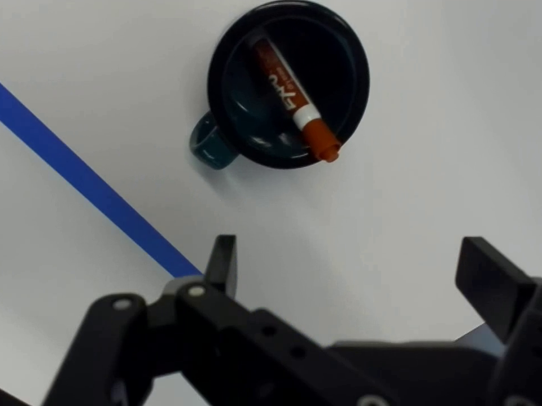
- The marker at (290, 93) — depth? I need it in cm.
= 27.2
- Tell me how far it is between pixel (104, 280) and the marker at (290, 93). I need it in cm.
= 27.3
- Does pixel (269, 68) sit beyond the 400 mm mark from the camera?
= Nope
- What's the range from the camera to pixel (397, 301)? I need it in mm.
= 473
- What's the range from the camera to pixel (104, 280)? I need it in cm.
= 41.3
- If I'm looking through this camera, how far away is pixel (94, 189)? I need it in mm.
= 368
